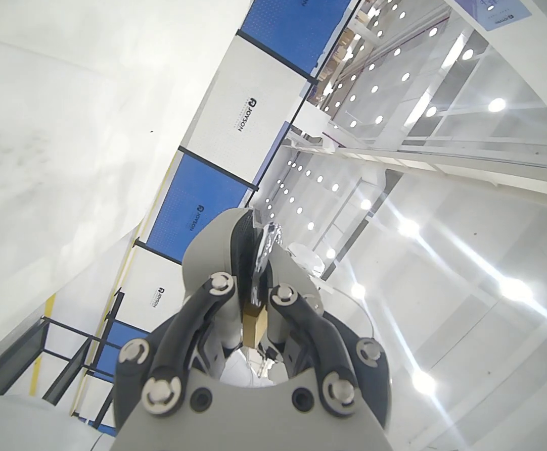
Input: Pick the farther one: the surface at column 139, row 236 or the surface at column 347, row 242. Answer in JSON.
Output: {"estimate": "surface at column 347, row 242"}
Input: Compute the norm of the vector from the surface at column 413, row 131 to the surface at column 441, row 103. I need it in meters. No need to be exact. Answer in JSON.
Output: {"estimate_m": 1.2}
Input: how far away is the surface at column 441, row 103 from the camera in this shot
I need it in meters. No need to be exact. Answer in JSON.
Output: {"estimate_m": 8.2}
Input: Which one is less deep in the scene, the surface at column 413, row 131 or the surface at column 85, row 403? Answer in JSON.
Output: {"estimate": "surface at column 85, row 403"}
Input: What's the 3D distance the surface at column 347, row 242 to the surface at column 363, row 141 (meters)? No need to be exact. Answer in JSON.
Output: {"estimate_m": 4.3}
